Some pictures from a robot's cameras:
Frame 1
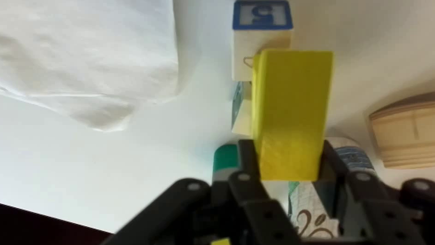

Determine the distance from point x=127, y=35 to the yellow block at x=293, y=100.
Around 10.6 centimeters, point to point.

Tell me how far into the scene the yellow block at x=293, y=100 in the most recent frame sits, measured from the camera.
The camera is 14.6 centimeters from the yellow block at x=293, y=100 in the most recent frame.

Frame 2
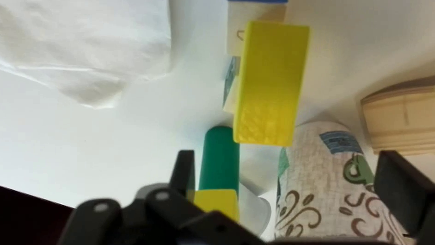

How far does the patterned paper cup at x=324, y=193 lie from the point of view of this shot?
That's 20.0 centimeters.

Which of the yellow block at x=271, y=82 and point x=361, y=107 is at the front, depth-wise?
It's the yellow block at x=271, y=82.

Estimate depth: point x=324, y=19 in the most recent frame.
It's roughly 19.4 centimeters from the lens.

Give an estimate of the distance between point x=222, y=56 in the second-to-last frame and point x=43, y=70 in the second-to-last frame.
It's about 11.4 centimeters.

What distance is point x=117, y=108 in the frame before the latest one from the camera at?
Close to 23.7 centimeters.

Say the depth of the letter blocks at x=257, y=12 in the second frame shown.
The depth is 16.2 centimeters.

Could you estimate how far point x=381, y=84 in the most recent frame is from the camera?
It's roughly 22.5 centimeters from the lens.

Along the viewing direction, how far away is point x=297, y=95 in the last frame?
The camera is 16.0 centimeters from point x=297, y=95 in the last frame.

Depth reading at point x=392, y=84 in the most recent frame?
Approximately 22.4 centimeters.

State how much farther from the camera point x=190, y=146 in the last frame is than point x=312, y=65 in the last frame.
Roughly 6.3 centimeters.

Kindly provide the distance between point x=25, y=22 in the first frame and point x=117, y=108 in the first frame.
About 7.4 centimeters apart.

